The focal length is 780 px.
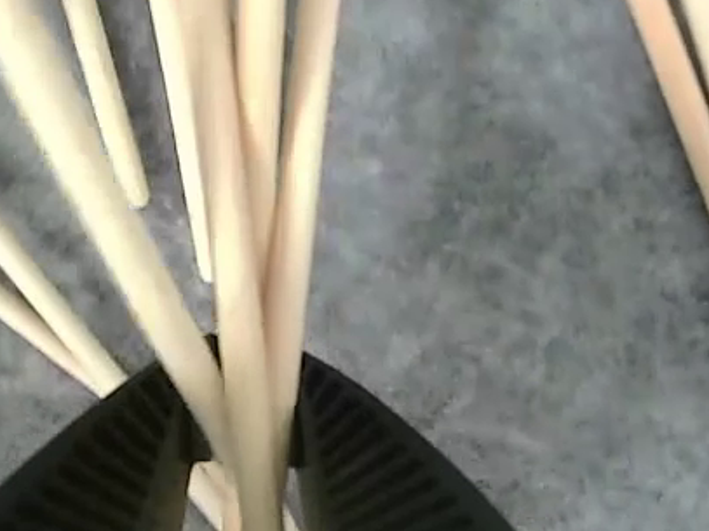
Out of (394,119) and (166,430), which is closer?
(166,430)

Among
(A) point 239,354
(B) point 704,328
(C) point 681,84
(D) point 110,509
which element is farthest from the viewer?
(B) point 704,328

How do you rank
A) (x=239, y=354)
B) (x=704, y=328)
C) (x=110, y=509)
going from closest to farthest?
(x=110, y=509)
(x=239, y=354)
(x=704, y=328)

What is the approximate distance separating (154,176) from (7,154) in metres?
0.029

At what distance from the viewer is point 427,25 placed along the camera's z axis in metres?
0.148

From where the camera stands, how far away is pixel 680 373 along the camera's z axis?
18.5 cm

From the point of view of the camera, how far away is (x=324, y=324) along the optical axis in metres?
0.172

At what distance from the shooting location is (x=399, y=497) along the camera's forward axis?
0.322ft

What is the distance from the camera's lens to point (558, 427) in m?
0.189

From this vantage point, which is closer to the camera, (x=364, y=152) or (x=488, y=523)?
(x=488, y=523)

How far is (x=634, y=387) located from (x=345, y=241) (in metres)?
0.077

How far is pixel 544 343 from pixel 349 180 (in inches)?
2.32

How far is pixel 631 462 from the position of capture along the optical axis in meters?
0.196

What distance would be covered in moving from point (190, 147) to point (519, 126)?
0.213ft

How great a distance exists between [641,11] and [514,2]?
0.077 ft

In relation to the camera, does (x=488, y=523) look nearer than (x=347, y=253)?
Yes

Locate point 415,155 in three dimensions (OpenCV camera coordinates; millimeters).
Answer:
(12, -22, 158)

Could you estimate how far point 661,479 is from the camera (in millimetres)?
199

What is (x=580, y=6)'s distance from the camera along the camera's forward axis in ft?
0.488

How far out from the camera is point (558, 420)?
0.188m

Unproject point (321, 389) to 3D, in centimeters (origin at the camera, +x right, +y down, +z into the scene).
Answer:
(-0.5, 1.9, 12.2)

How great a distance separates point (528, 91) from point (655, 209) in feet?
0.126

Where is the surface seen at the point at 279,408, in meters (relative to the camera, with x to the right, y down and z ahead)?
(-0.012, 0.022, 0.121)
